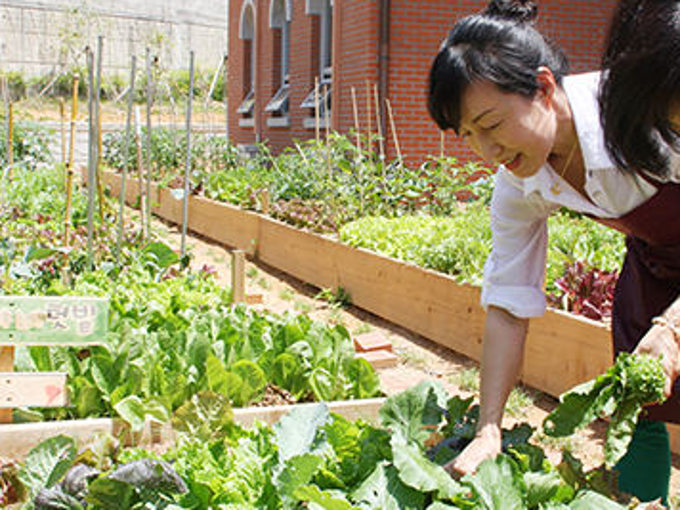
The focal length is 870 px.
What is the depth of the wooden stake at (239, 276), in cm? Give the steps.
Edges: (238, 249), (238, 304)
True size ≈ 28.5 cm
Size in pixels = 304 - 249 = 55 px
Depth = focal length · true size / size in pixels = 870 · 28.5 / 55 = 450.8 cm
